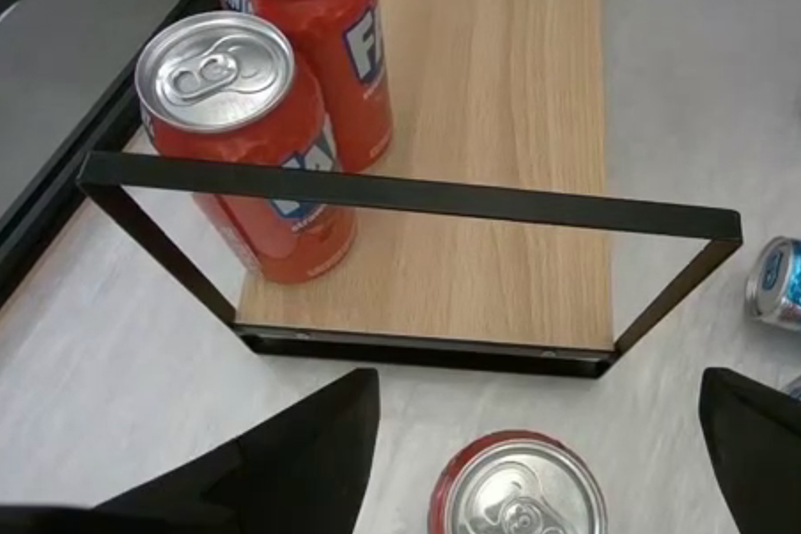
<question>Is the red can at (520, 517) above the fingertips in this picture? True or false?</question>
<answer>False.</answer>
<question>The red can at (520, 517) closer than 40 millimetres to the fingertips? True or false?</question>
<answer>False.</answer>
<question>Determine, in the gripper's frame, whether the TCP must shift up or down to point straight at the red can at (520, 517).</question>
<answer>Down.</answer>
